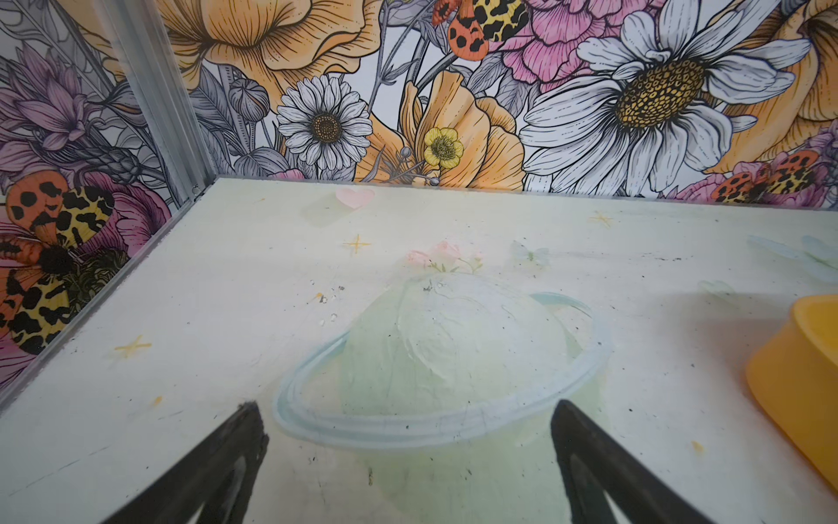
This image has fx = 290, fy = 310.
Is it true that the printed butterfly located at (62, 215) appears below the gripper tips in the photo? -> No.
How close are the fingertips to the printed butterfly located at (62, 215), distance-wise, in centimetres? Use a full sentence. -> The gap from the gripper tips to the printed butterfly located at (62, 215) is around 37.4 centimetres.
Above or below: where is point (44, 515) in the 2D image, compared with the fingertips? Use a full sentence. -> Point (44, 515) appears below the fingertips in the 2D image.
